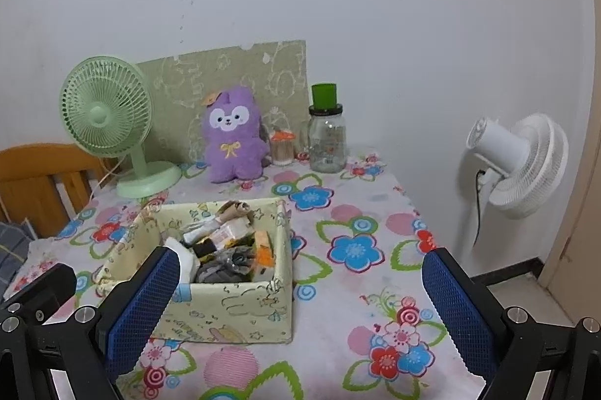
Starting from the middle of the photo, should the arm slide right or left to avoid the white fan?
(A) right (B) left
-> (B)
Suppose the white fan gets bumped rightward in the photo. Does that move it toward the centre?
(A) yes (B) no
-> (B)
